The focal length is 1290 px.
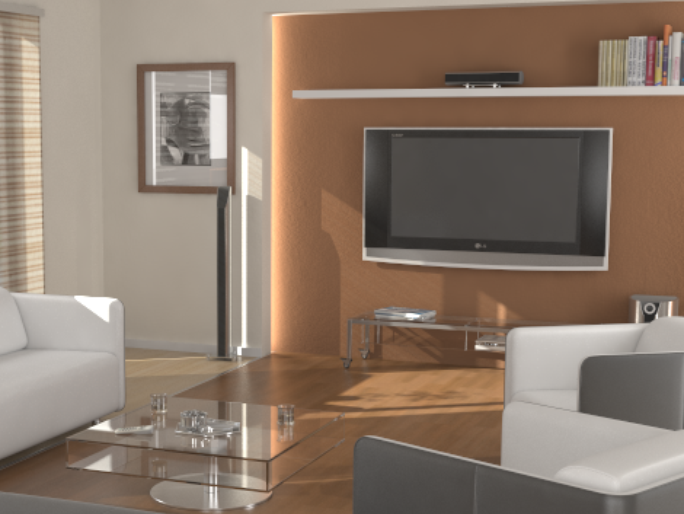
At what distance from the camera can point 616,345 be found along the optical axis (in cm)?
603

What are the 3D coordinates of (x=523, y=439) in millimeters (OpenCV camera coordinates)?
(593, 599, 4285)

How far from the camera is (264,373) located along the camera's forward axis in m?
8.21

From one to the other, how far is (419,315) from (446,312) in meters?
0.39

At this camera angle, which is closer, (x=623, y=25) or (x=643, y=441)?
(x=643, y=441)

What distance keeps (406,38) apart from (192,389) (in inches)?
107

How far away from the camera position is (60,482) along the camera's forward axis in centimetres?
562

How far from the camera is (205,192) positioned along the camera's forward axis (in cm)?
879

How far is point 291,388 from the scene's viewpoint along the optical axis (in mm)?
7763

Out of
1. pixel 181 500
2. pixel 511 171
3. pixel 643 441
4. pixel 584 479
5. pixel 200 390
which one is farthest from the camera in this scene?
pixel 511 171

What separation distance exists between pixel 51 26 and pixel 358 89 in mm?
2064

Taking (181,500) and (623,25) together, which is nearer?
(181,500)

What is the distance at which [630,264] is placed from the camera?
26.9 ft

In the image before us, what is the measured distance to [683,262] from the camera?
8.09 metres

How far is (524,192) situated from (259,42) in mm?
2003

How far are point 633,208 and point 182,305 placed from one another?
10.1 feet

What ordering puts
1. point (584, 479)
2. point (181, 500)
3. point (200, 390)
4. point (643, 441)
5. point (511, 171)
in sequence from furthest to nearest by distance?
point (511, 171) > point (200, 390) > point (181, 500) > point (643, 441) > point (584, 479)

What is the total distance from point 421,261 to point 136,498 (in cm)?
358

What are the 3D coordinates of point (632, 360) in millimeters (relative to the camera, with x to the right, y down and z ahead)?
(1160, 417, 5272)

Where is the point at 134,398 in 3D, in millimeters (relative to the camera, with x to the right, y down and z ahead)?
(-1203, 819, 7405)

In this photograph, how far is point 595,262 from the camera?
8.19m

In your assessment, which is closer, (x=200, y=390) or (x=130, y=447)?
(x=130, y=447)

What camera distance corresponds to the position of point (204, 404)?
5.89 meters
